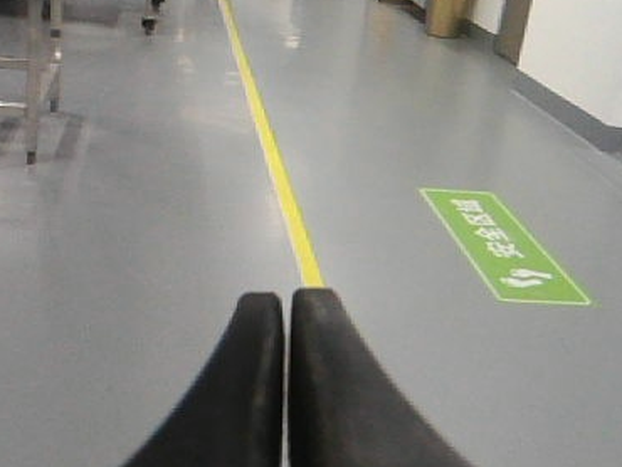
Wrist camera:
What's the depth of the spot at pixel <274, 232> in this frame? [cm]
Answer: 238.0 cm
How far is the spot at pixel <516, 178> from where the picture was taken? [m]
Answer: 3.097 m
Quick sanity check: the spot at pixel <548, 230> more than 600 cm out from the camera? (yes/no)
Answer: no
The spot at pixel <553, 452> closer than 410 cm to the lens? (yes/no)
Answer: yes
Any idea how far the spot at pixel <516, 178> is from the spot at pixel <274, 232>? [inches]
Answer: 44.9 in
